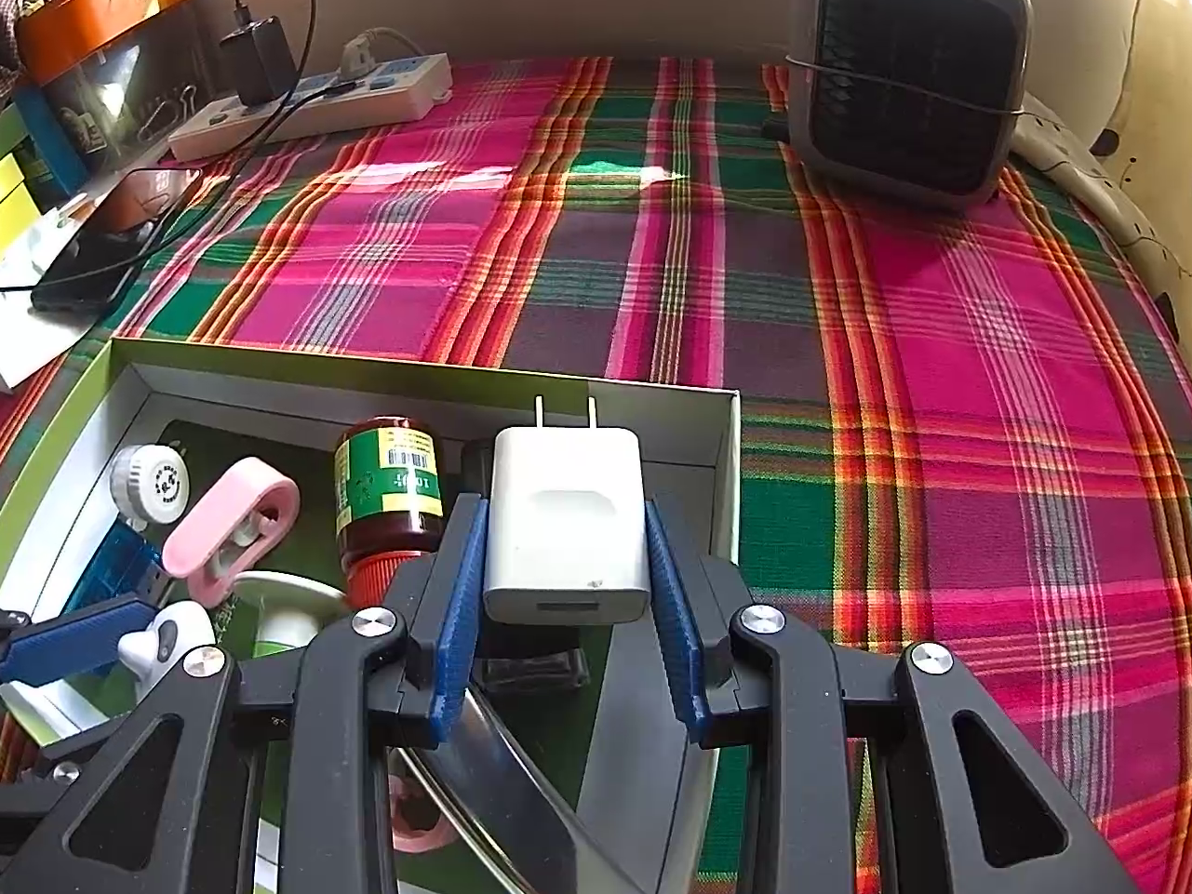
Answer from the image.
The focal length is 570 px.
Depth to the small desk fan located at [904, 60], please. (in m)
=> 0.189 metres
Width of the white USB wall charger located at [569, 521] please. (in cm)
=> 3.1 centimetres
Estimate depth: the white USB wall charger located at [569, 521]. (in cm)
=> 10.8 centimetres
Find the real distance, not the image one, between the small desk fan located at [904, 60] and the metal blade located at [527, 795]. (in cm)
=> 28.6 centimetres
